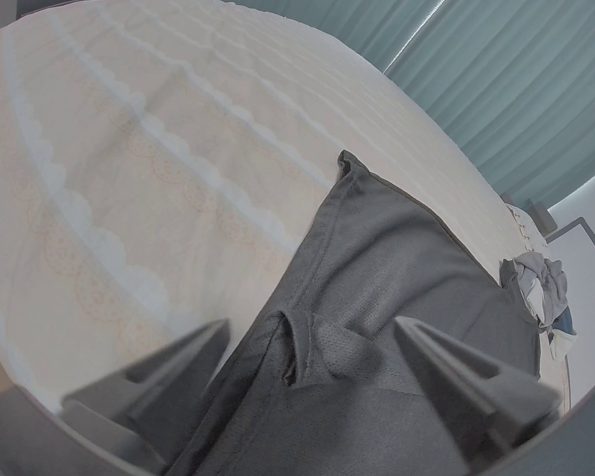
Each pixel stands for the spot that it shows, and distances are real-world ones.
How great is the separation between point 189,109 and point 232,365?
0.184 metres

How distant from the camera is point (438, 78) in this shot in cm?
98.7

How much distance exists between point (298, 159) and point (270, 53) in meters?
0.269

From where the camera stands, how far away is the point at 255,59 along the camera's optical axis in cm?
24.5

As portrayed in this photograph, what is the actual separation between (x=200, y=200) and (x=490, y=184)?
1.960 meters

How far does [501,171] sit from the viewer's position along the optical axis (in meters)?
1.140

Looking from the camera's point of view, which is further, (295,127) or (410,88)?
(410,88)

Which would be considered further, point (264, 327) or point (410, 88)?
point (410, 88)

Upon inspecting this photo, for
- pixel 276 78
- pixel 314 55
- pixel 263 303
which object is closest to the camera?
pixel 263 303

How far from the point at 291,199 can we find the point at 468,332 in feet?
0.772

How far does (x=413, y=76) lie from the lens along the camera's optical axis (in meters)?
1.068

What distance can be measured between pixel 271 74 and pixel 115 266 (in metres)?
0.291

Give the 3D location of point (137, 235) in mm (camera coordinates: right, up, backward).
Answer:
(-82, 0, -95)

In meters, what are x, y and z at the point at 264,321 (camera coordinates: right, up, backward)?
(-0.017, -0.043, -0.106)

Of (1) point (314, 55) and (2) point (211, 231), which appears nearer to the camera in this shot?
(2) point (211, 231)

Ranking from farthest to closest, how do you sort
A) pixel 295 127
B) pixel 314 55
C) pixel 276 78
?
pixel 314 55 > pixel 276 78 > pixel 295 127

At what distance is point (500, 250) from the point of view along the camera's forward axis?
41.2 cm

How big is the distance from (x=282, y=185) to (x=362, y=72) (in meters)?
0.674

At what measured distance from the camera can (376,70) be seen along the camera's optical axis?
0.828m

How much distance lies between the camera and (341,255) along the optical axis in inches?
5.85

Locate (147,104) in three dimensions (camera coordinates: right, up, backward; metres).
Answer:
(-0.119, 0.100, -0.128)

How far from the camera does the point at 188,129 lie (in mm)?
139

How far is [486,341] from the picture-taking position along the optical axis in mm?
196
